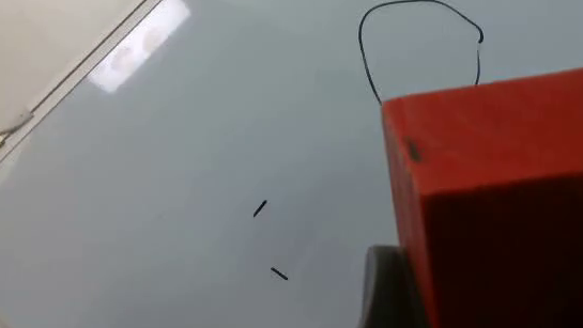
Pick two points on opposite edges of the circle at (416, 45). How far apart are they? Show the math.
Physical span ≈ 9.2 cm
Opposite edges: (361, 57), (483, 32)
Span in pixels = √((483 - 361)² + (57 - 32)²) = 125 px
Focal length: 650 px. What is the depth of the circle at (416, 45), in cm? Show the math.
Depth = focal length · physical span / span in pixels = 650 · 9.2 / 125 = 47.8 cm
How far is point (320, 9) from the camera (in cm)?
50.2
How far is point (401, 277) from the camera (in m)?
0.104
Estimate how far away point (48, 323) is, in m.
0.412
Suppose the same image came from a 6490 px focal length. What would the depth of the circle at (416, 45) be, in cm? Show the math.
Depth = focal length · physical span / span in pixels = 6490 · 9.2 / 125 = 477.7 cm
